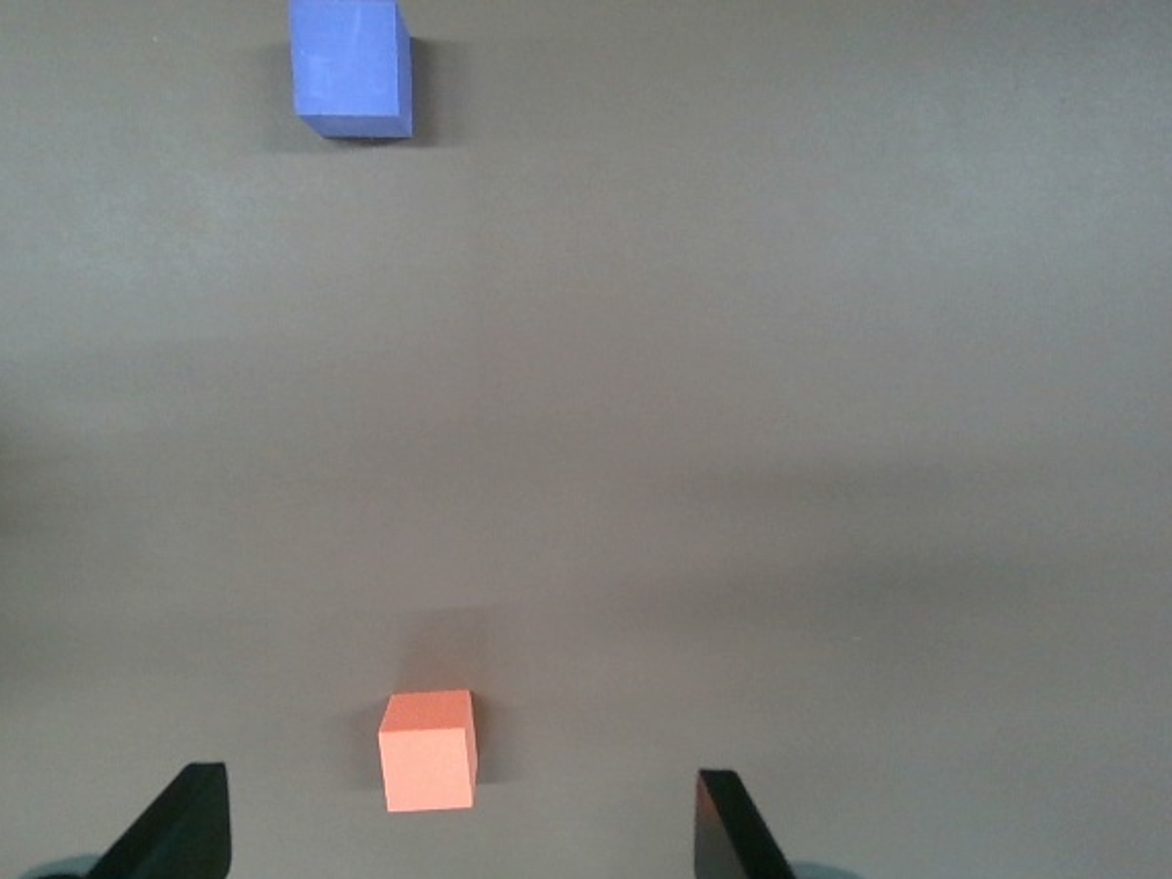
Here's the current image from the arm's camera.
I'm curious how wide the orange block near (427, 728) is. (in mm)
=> 64
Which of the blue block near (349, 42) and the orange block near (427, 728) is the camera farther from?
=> orange block
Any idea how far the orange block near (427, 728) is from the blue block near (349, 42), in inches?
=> 17
